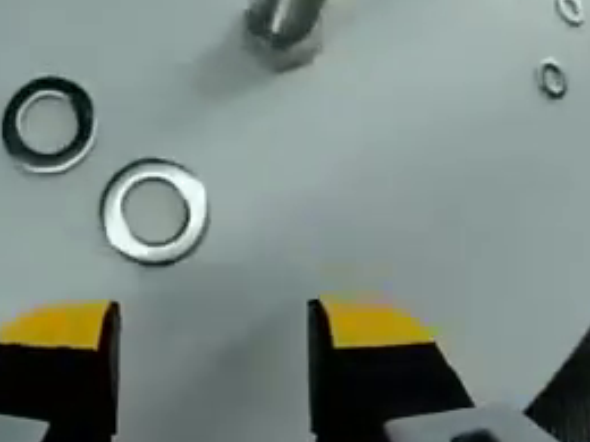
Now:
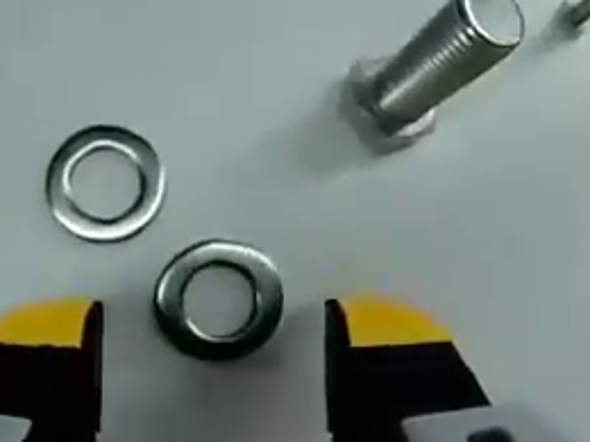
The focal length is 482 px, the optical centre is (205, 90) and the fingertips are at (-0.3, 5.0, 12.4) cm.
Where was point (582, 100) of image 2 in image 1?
[483, 12]
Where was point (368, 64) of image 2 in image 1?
out of view
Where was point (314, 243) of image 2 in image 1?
[229, 155]
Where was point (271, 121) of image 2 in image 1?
[182, 53]
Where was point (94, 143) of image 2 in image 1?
[37, 94]
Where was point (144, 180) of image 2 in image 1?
[81, 118]
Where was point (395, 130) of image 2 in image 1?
[287, 48]
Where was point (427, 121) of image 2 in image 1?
[314, 38]
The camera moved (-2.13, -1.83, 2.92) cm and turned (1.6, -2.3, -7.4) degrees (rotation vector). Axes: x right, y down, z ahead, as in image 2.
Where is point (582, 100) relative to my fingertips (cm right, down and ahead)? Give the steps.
Same point in image 1: (483, 12)
Lens distortion: too large to triangulate
Estimated depth: about 16.2 cm
Right of the camera: about 16.3 cm
Down from the camera: about 0.5 cm
From the fingertips = (right, down, depth) - fingertips = (16.3, 0.5, 16.2) - (-0.3, 5.0, 12.4) = (16.6, -4.5, 3.8) cm
If I closed now, would that point be between the fingertips? no
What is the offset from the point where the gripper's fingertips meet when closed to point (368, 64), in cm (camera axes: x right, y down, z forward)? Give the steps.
Same point in image 1: out of view, so can't triangulate
Estimated depth: about 15.1 cm
Right of the camera: about 5.3 cm
Down from the camera: about -0.8 cm
From the fingertips = (right, down, depth) - fingertips = (5.3, -0.8, 15.1) - (-0.3, 5.0, 12.4) = (5.6, -5.8, 2.7) cm
If I closed now, would that point be between the fingertips? no
